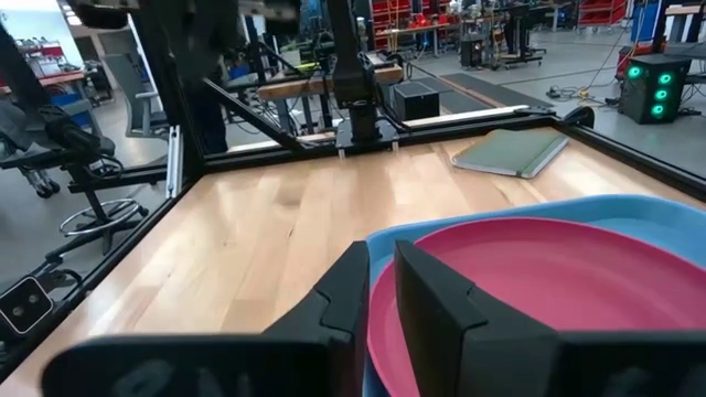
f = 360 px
Which side edge, right or left, could the tray near (655, 220) reach only after the longer sideways trip? Format: JSON
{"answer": "left"}

Suppose the tray near (655, 220) gets flicked horizontally so it crosses the whole picture before leaving. Does it go left or right? Format: JSON
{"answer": "left"}

When adding a border on one side to centre the pink plate near (575, 274), which side gets the border, right or left? Format: JSON
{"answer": "right"}

